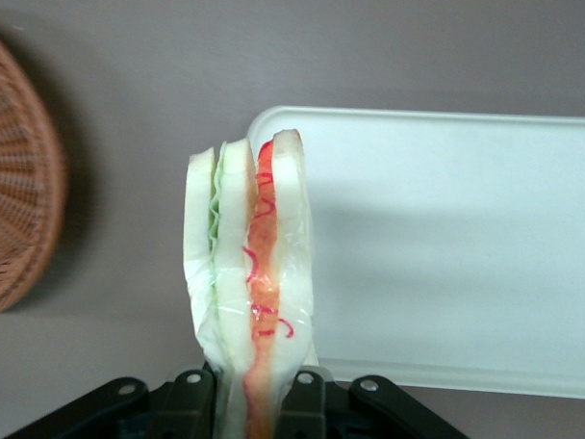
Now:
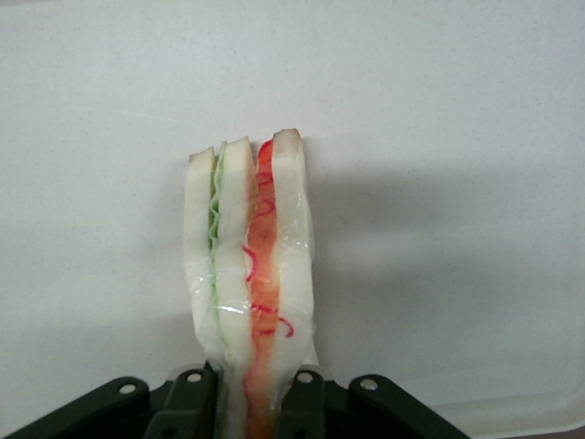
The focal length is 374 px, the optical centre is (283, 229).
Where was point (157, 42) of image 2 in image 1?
[420, 147]
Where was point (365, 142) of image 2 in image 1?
[514, 215]
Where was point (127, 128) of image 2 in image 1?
[390, 186]
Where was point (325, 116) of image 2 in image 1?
[496, 199]
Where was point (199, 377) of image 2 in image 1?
on the gripper
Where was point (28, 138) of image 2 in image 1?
[337, 181]
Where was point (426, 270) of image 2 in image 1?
[530, 289]
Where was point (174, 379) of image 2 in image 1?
on the gripper
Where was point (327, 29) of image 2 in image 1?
[509, 156]
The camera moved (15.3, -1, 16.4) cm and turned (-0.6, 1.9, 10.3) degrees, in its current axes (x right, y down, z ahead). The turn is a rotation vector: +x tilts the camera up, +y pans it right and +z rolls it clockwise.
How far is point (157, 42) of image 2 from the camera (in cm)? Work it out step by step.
Same point in image 1: (420, 147)
Lens distortion: small
Without the rotation = (420, 147) rotated by (0.6, -1.9, -10.3) degrees = (390, 122)
Disparity in x = 390 - 157 = 233 px
Pixels from centre = 390 - 283 = 107 px
Depth = (focal length × move right - pixels from centre × move ahead) / disparity = (374 × 15.3 - 107 × 16.4) / 233 = (5722.2 - 1754.8) / 233 = 3967.4 / 233 = 17.0 cm
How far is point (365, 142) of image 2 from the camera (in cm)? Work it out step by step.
Same point in image 1: (514, 215)
Lens distortion: small
Without the rotation = (514, 215) rotated by (0.6, -1.9, -10.3) degrees = (491, 172)
Disparity in x = 491 - 365 = 126 px
Pixels from centre = 491 - 283 = 208 px
Depth = (focal length × move right - pixels from centre × move ahead) / disparity = (374 × 15.3 - 208 × 16.4) / 126 = (5722.2 - 3411.2) / 126 = 2311 / 126 = 18.3 cm
